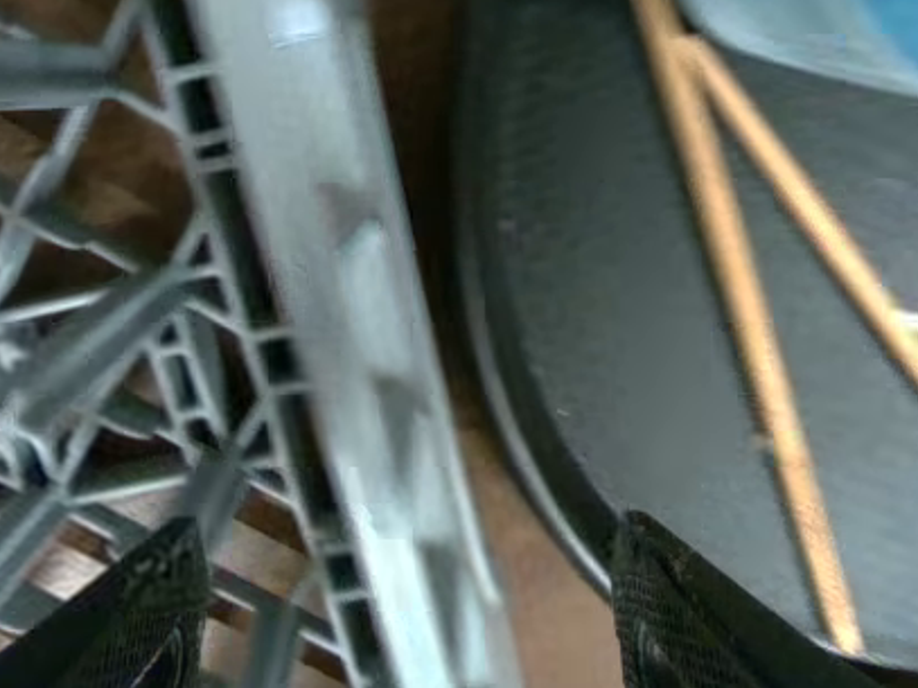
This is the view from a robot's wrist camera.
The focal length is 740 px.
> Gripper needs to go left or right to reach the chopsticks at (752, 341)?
right
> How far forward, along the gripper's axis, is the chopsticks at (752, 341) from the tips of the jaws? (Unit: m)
0.107 m
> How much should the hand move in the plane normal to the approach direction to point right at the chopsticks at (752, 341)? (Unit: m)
0.094 m to the right / 0.028 m down
